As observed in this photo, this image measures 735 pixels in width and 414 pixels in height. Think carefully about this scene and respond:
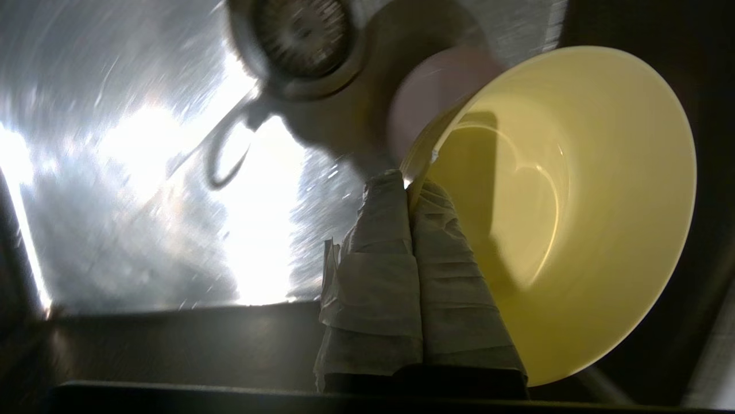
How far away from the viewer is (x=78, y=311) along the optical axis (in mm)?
340

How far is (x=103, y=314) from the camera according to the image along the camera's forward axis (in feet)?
1.130

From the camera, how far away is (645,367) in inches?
10.97

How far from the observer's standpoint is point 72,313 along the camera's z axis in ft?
1.111

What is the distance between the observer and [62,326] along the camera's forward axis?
330 millimetres

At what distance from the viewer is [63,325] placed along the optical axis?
33.1 cm

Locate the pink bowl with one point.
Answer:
(431, 95)
